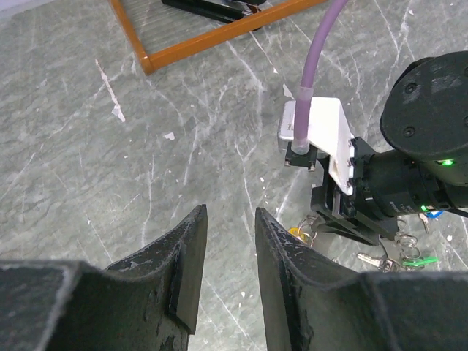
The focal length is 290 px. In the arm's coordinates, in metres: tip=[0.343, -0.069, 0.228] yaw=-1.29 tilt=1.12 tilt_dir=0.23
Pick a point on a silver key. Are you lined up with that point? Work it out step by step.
Silver key: pixel (426, 224)
Spot straight below the gripper: (222, 235)
Gap right in the picture ≈ 0.274 m
Gap up in the picture ≈ 0.014 m
Picture right, in the arm's axes = (cos(yaw), sin(yaw)) = (cos(-1.29), sin(-1.29)) = (0.277, -0.961)
Picture up, in the arm's axes = (-sin(yaw), cos(yaw)) = (0.961, 0.277)
Move = gap right × picture right + gap up × picture up = 0.274 × (0.277, -0.961) + 0.014 × (0.961, 0.277) = (0.089, -0.259) m
Goal = tip + move = (0.343, -0.069) + (0.089, -0.259) = (0.432, -0.328) m
Length of the move = √(0.089² + (-0.259)²) = 0.274 m
Lined up (within 0.02 m)? 0.274 ≥ 0.02, so no
